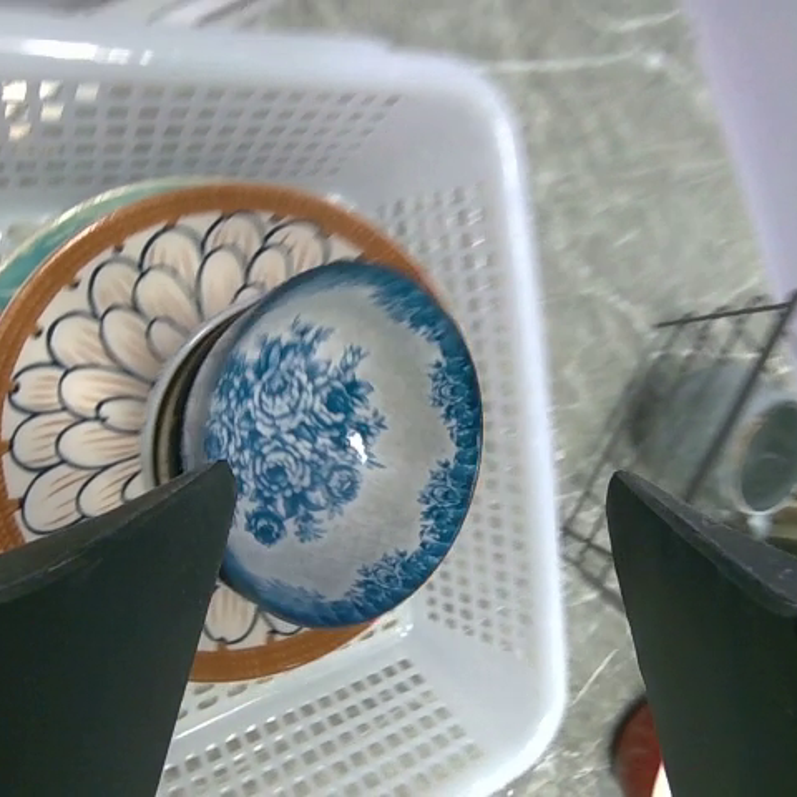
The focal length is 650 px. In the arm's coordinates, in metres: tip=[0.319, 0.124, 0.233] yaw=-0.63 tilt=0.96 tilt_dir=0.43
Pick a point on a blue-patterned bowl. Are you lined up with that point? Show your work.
Blue-patterned bowl: pixel (341, 410)
Spot straight below the gripper: (264, 430)
Offset right in the image: about 0.034 m
Offset up in the image: about 0.005 m
Image right, in the arm's axes = (cos(yaw), sin(yaw)) = (cos(-0.63), sin(-0.63)) = (0.808, -0.589)
Image up, in the arm's axes = (-sin(yaw), cos(yaw)) = (0.589, 0.808)
Move = offset right * image right + offset up * image up = 0.034 * (0.808, -0.589) + 0.005 * (0.589, 0.808) = (0.030, -0.016) m
New position = tip + move = (0.319, 0.124) + (0.030, -0.016) = (0.349, 0.108) m
Length of the move = sqrt(0.030^2 + (-0.016)^2) = 0.034 m
Lined up (within 0.02 m)? 0.034 >= 0.02, so no
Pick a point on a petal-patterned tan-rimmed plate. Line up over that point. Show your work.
Petal-patterned tan-rimmed plate: pixel (78, 347)
Spot straight below the gripper: (264, 430)
Offset right in the image: about -0.055 m
Offset up in the image: about 0.029 m
Image right, in the arm's axes = (cos(yaw), sin(yaw)) = (cos(-0.63), sin(-0.63)) = (0.808, -0.589)
Image up, in the arm's axes = (-sin(yaw), cos(yaw)) = (0.589, 0.808)
Move = offset right * image right + offset up * image up = -0.055 * (0.808, -0.589) + 0.029 * (0.589, 0.808) = (-0.027, 0.056) m
New position = tip + move = (0.319, 0.124) + (-0.027, 0.056) = (0.292, 0.180) m
Length of the move = sqrt((-0.027)^2 + 0.056^2) = 0.062 m
Lined up to begin with (within 0.02 m)? 0.062 >= 0.02, so no
